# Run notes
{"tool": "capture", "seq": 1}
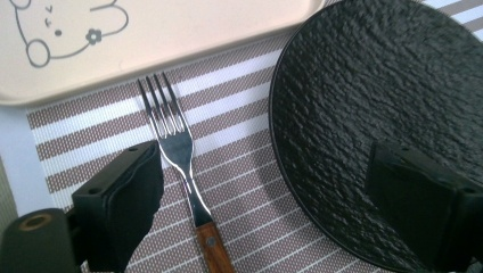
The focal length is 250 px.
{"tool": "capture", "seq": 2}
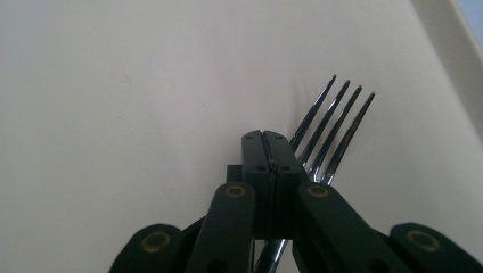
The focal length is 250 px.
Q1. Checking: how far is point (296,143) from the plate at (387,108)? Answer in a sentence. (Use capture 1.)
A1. The 3D distance between point (296,143) and the plate at (387,108) comes to 0.086 metres.

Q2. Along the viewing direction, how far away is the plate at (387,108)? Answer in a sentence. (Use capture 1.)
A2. Along the camera's viewing axis, the plate at (387,108) is 0.194 metres out.

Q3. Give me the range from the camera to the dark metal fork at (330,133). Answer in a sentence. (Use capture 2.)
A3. The distance between the lens and the dark metal fork at (330,133) is 0.117 metres.

